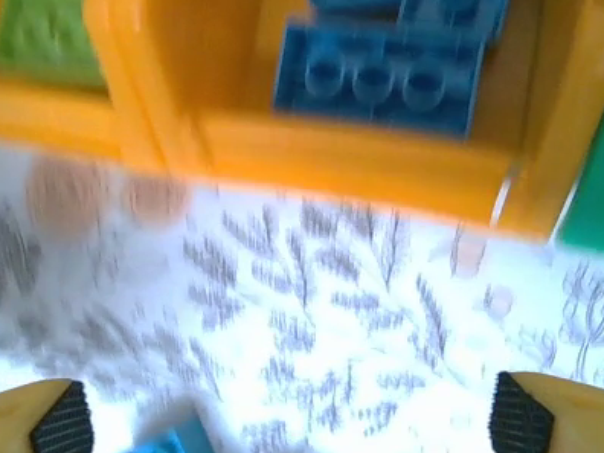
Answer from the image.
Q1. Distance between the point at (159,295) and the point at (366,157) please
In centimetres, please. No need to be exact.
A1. About 11 cm apart.

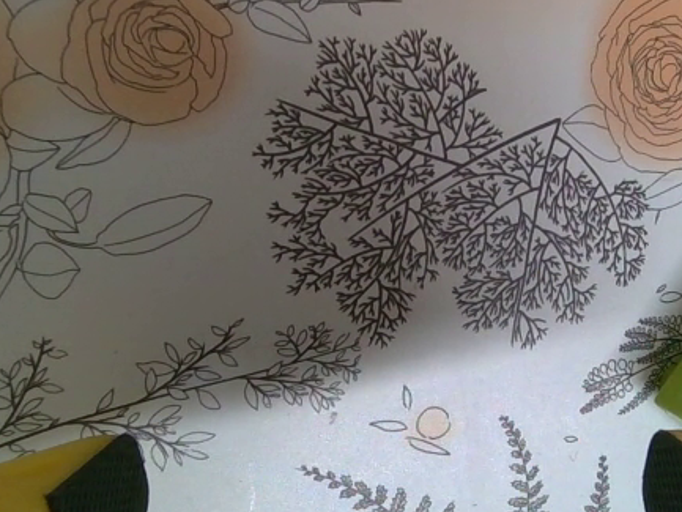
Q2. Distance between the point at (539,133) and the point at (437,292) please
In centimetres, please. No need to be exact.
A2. About 4 cm apart.

